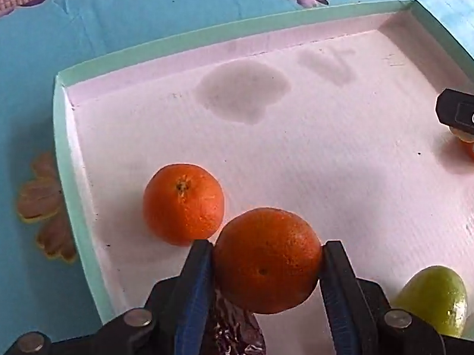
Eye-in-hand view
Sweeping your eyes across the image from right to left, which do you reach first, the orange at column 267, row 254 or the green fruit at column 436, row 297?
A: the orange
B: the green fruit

B

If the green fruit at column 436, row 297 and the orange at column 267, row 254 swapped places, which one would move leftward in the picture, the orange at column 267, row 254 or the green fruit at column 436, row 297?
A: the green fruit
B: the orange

A

